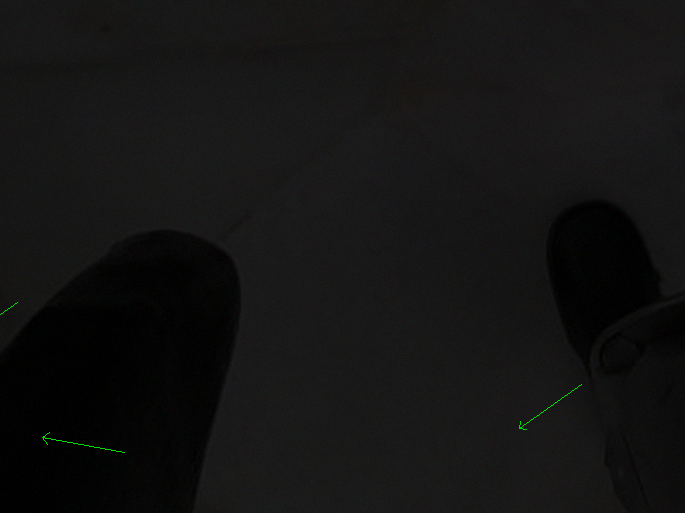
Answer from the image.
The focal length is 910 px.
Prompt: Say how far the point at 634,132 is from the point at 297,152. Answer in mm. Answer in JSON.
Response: {"result_mm": 237}

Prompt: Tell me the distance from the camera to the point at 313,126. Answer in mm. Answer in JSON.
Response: {"result_mm": 649}

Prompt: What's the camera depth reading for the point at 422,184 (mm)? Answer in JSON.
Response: {"result_mm": 640}

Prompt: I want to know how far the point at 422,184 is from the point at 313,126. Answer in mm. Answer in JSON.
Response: {"result_mm": 87}

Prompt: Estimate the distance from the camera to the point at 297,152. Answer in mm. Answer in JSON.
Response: {"result_mm": 654}

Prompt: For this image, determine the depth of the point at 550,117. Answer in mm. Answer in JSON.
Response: {"result_mm": 618}

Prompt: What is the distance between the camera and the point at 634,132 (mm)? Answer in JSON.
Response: {"result_mm": 609}

